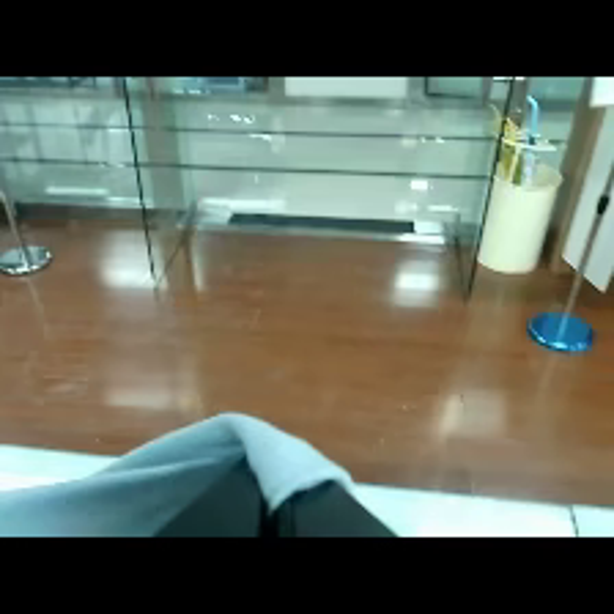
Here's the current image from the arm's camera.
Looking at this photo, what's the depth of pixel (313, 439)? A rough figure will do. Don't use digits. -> one hundred twenty-three centimetres
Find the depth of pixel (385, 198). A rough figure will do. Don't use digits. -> one hundred ninety-two centimetres
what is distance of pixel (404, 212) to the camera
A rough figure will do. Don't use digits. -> one hundred ninety-four centimetres
